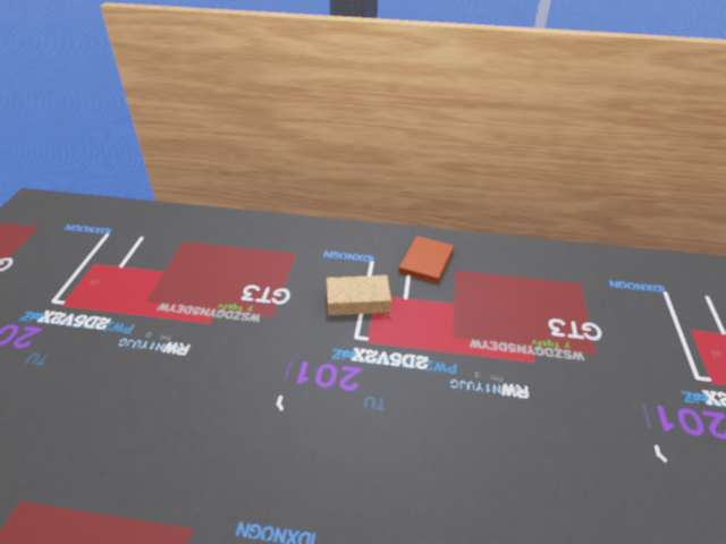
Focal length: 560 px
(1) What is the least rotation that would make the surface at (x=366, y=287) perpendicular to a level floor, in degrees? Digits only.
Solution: 90
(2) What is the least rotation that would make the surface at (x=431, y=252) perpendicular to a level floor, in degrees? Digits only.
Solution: 90
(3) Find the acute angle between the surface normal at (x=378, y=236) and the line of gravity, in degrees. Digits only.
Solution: 0
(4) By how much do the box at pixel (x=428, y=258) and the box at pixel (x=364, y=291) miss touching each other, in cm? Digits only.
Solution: 3.1
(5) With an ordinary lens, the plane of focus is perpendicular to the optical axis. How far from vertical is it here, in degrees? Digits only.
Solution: 41
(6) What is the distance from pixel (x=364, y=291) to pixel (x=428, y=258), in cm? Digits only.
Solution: 10.8
